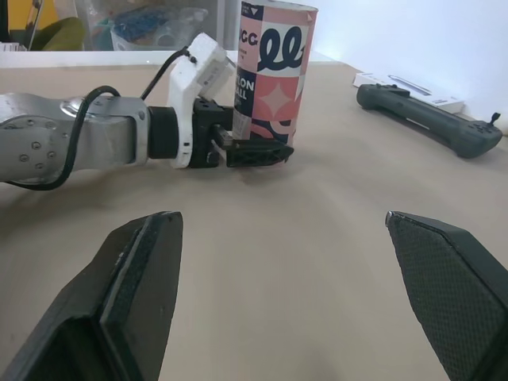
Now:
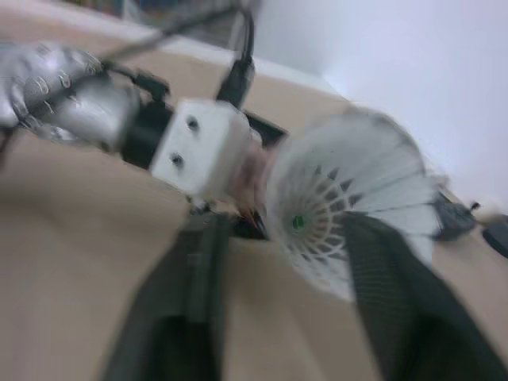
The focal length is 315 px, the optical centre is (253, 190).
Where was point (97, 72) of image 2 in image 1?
moved
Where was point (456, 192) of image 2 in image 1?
[472, 115]
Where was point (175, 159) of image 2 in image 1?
moved
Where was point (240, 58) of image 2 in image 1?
moved
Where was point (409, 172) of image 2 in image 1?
moved
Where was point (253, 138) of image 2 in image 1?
moved
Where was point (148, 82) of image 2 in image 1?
moved
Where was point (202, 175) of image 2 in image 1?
moved
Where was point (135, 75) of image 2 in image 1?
moved
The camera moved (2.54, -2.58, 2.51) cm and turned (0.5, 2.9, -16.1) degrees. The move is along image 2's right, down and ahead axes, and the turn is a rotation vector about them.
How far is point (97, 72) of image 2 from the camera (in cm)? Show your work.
In image 1: it moved, so can't triangulate
Estimated depth ≈ 18.8 cm
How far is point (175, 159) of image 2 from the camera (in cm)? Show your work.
In image 1: it moved, so can't triangulate
Estimated depth ≈ 16.6 cm
